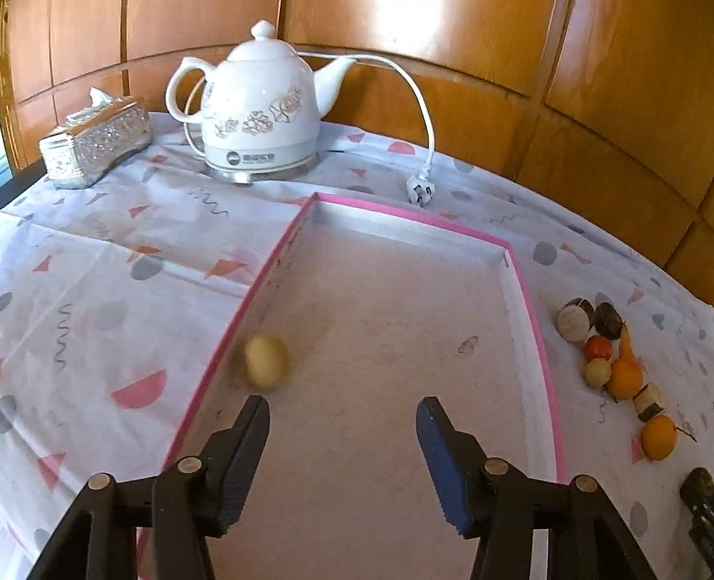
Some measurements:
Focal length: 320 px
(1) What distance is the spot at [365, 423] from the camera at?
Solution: 16.3 cm.
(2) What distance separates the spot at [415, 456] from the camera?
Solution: 15.3 cm.
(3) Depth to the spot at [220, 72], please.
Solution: 28.3 cm.
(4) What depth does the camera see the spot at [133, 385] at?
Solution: 15.4 cm.
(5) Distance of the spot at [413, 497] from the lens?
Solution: 13.6 cm.
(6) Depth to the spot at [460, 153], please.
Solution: 44.1 cm.
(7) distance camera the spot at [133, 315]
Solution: 19.1 cm.
